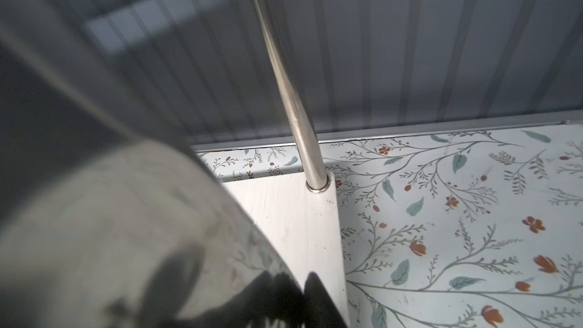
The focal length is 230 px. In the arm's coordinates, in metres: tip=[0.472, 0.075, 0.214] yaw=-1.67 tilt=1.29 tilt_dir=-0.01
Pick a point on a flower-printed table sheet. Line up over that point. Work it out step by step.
Flower-printed table sheet: at (474, 215)
Where the gripper would land: (270, 285)
Offset right in the image ~ 0.193 m
Offset up in the image ~ 0.112 m
Image right, in the arm's axes = (cos(yaw), sin(yaw)) = (cos(-1.67), sin(-1.67)) = (-0.099, -0.995)
Image up, in the arm's axes = (-sin(yaw), cos(yaw)) = (0.995, -0.099)
Move = offset right * image right + offset up * image up = 0.193 * (-0.099, -0.995) + 0.112 * (0.995, -0.099) = (0.092, -0.203) m
New position = tip + move = (0.472, 0.075) + (0.092, -0.203) = (0.564, -0.128) m
Length of the move = sqrt(0.092**2 + (-0.203)**2) = 0.223 m
Already lined up (within 0.02 m)? 0.223 >= 0.02, so no
